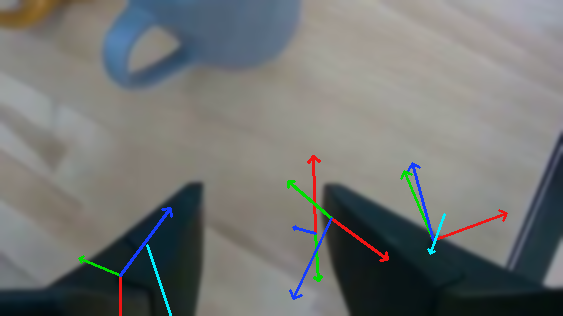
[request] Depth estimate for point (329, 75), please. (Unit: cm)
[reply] 23.4 centimetres
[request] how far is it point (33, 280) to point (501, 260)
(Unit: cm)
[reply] 40.2 centimetres
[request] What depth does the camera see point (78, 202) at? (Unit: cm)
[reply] 40.3 centimetres
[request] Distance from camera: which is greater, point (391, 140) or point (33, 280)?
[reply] Point (33, 280)
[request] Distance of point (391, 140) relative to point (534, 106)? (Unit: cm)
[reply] 7.0 centimetres
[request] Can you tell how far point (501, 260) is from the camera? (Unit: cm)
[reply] 21.0 centimetres
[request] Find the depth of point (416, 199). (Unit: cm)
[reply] 21.8 centimetres
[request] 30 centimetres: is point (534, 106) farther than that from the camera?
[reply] No
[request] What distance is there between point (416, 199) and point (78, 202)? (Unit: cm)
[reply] 33.0 centimetres
